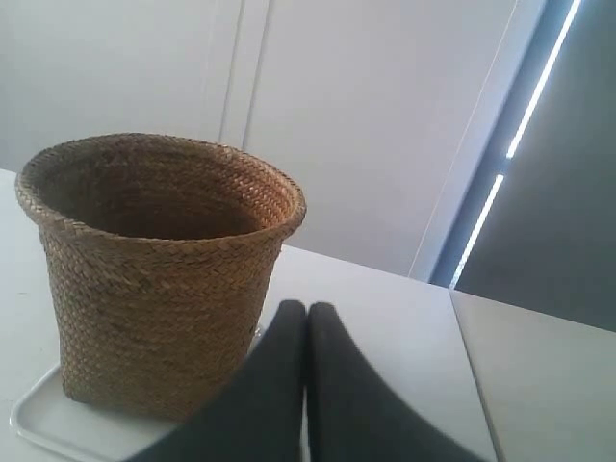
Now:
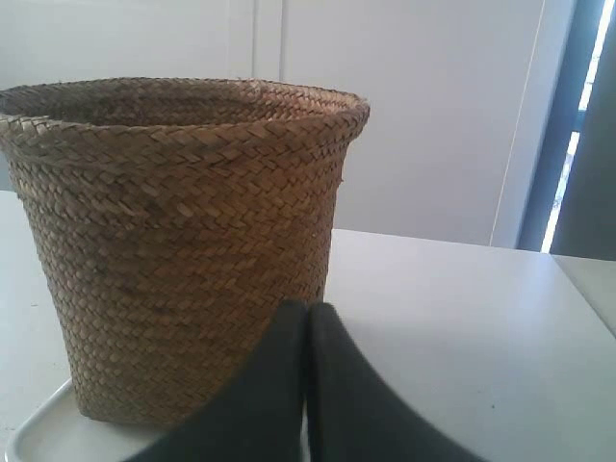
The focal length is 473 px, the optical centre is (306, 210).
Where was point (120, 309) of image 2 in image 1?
[110, 336]
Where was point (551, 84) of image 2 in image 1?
[487, 135]
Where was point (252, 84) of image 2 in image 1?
[226, 150]
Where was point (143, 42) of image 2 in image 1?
[131, 32]
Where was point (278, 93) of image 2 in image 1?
[245, 163]
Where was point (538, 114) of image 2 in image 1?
[472, 158]
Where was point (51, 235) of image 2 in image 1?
[67, 282]
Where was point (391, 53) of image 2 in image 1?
[356, 84]
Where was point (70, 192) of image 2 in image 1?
[88, 264]
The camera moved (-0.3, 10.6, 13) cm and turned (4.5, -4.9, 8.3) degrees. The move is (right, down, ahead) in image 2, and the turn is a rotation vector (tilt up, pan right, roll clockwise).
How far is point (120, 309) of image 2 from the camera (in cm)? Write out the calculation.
Same point in image 1: (110, 336)
Lens distortion: small
Without the rotation = (110, 336) rotated by (-4.5, 4.9, -8.3) degrees = (174, 397)
Shift in y = 397 - 309 = 88 px
Pixels from centre = 397 - 210 = 187 px
Depth = (focal length * move down - pixels from centre * move ahead) / shift = (473 * 10.6 - 187 * 13) / 88 = (5013.8 - 2431) / 88 = 2582.8 / 88 = 29.4 cm
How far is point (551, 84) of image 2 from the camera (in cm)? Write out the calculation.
Same point in image 1: (487, 135)
Lens distortion: small
Without the rotation = (487, 135) rotated by (-4.5, 4.9, -8.3) degrees = (522, 142)
Shift in y = 142 - 84 = 58 px
Pixels from centre = 142 - 210 = -68 px
Depth = (focal length * move down - pixels from centre * move ahead) / shift = (473 * 10.6 - (-68) * 13) / 58 = (5013.8 - (-884)) / 58 = 5897.8 / 58 = 101.7 cm
